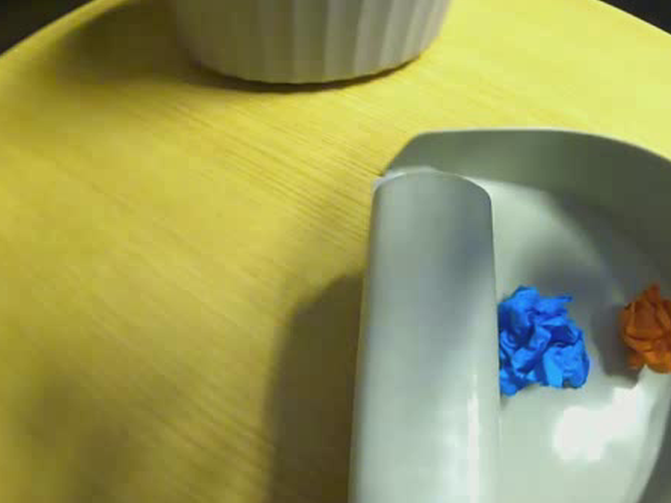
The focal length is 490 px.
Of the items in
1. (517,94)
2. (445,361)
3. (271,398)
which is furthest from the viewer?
(517,94)

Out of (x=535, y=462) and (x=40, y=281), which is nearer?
(x=535, y=462)

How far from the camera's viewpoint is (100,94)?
0.257 metres

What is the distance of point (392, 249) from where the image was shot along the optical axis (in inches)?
5.34

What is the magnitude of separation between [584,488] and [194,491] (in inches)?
5.67

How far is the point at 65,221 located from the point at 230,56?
0.122m

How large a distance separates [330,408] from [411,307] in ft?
0.216

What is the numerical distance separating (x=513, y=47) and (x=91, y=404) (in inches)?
11.80

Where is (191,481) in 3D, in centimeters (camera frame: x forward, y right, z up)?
(15.3, -5.7, -9.2)

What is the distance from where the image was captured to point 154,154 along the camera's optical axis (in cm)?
22.6

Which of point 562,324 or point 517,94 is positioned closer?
point 562,324

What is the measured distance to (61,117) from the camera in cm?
25.1

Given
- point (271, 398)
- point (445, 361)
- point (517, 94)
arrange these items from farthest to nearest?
point (517, 94) → point (271, 398) → point (445, 361)

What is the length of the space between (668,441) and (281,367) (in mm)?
154

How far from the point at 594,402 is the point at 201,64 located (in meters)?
0.275

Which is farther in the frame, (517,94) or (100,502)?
(517,94)

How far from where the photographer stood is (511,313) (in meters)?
0.161

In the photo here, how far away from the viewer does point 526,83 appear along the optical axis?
23.6 cm

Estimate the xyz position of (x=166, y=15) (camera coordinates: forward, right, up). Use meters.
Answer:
(0.296, -0.127, 0.195)

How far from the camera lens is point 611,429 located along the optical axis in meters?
0.145

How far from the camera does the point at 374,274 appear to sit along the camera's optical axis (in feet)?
0.442

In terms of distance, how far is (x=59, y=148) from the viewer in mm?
237

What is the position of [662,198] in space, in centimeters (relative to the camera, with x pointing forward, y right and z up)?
(16.3, 13.0, 3.0)
